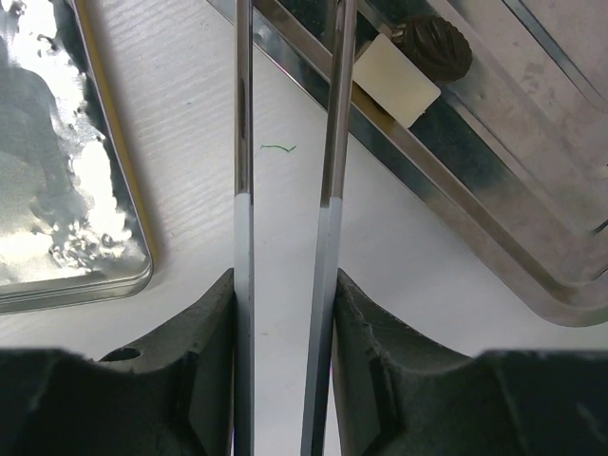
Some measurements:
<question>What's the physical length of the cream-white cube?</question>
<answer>3.5cm</answer>
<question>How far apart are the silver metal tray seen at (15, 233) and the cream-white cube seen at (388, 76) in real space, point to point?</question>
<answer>20.1cm</answer>
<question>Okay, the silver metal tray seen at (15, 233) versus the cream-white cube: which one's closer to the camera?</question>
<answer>The cream-white cube</answer>
